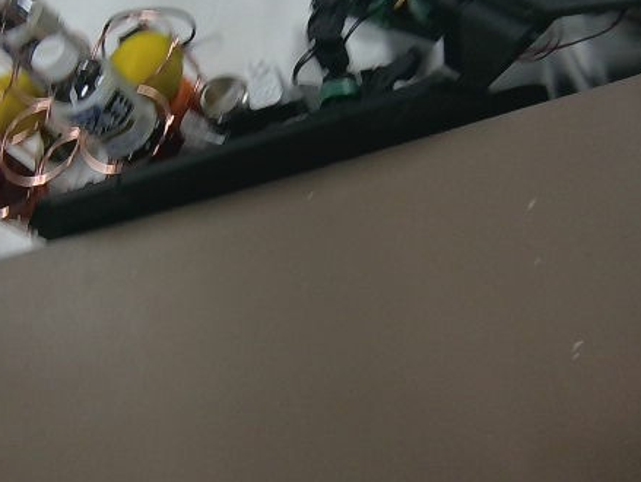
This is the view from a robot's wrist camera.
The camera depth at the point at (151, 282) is 52.9cm.
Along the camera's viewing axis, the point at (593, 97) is 49.5cm out.
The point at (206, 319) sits 50.7cm from the camera.
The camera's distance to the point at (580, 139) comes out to 48.7cm.
